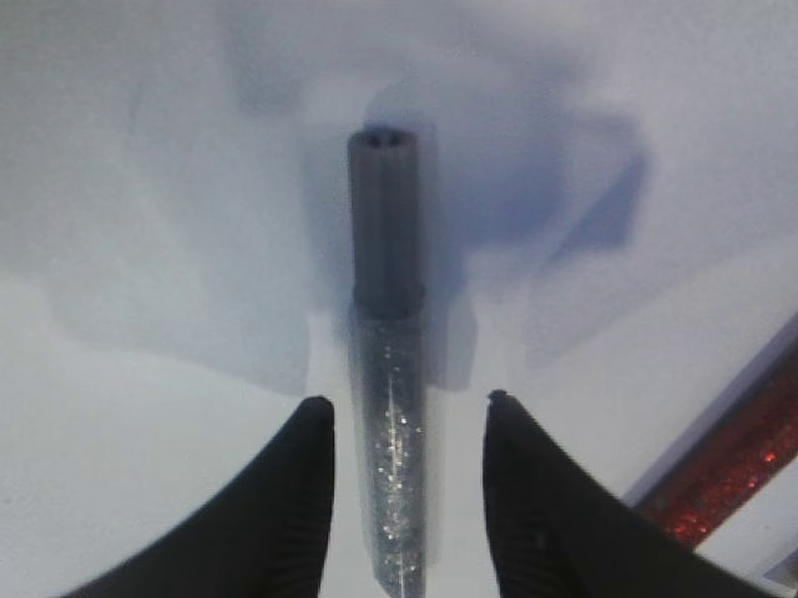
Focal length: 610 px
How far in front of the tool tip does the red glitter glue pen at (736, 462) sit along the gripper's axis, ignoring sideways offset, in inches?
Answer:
0.7 inches
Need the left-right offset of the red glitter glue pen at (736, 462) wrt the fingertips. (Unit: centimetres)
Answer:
right by 7.5 centimetres
